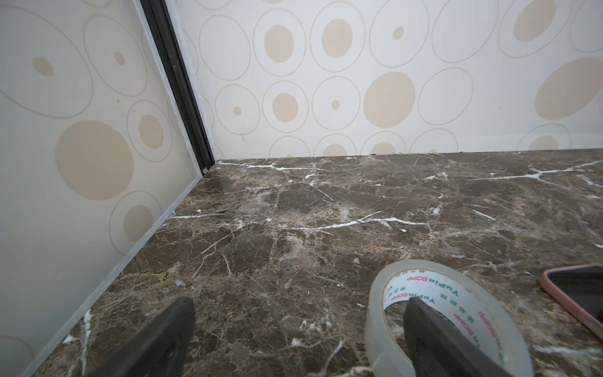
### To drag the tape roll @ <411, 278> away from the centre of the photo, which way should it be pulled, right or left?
Right

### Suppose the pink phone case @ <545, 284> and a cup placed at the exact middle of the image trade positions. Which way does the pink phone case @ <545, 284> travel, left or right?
Left

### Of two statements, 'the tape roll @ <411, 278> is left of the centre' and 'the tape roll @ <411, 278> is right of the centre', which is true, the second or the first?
The second

